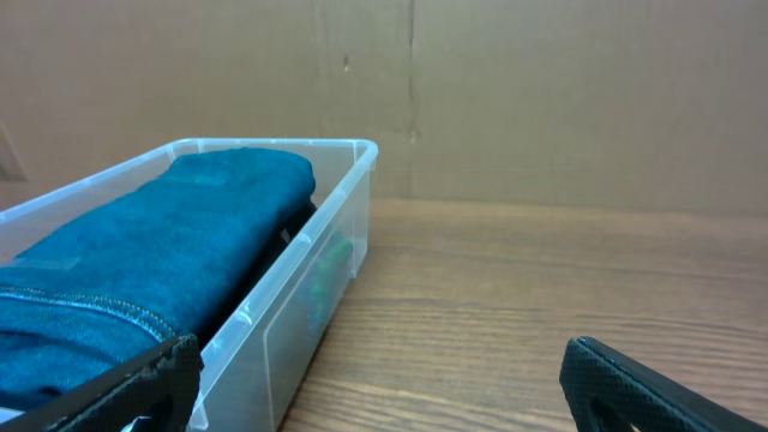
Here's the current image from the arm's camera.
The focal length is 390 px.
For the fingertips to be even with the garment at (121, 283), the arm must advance 12.5 centimeters.
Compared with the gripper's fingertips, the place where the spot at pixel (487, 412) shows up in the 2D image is lower.
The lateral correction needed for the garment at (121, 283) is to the left.
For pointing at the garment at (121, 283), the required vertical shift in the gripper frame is down.
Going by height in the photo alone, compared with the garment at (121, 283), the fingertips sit lower.
